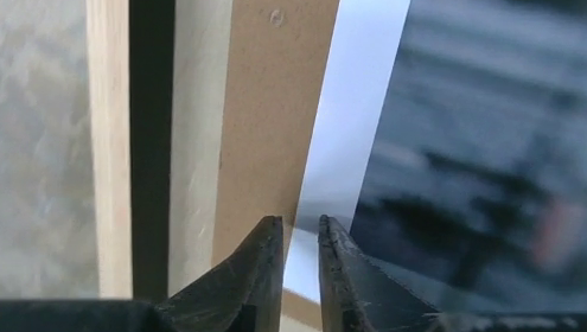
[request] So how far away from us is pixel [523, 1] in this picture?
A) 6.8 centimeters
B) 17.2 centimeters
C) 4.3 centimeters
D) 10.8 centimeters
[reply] D
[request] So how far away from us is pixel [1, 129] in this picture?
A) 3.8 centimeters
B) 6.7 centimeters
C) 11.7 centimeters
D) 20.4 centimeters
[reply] D
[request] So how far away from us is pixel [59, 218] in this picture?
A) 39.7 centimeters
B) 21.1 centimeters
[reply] B
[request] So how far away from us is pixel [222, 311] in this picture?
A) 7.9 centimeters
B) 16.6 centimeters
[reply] A
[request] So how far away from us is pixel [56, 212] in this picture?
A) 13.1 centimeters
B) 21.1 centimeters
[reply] B
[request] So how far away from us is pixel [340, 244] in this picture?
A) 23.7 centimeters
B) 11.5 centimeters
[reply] B
